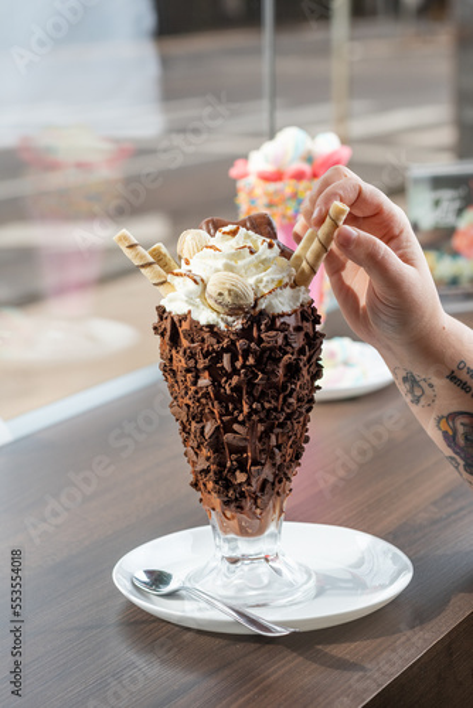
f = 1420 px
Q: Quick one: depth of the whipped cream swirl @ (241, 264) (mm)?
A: 829 millimeters.
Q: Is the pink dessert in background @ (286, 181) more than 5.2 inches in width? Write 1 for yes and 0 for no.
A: 0
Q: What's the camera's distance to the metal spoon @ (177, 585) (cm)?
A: 87.2 centimeters.
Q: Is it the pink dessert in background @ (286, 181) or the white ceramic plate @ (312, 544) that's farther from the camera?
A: The pink dessert in background.
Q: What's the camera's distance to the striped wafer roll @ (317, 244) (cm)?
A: 82.6 centimeters.
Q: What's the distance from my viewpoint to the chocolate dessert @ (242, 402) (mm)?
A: 826 millimeters.
